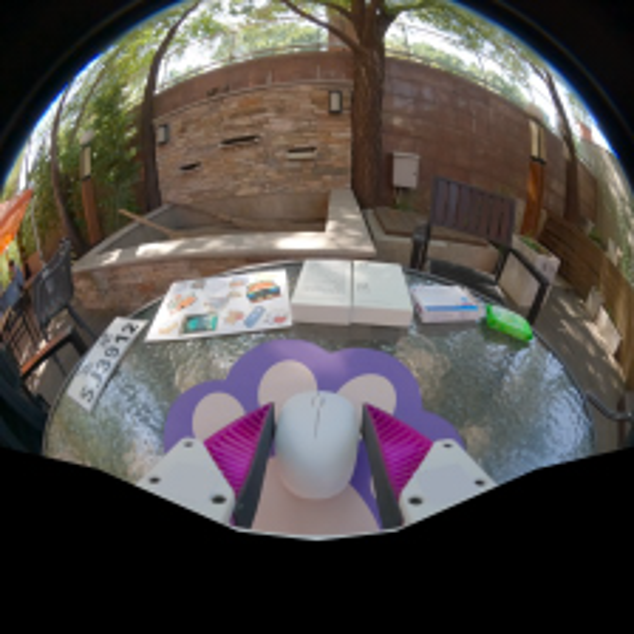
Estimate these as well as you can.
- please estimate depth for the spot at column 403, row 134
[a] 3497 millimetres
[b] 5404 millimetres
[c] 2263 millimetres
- c
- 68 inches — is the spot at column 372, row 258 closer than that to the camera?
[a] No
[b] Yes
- b
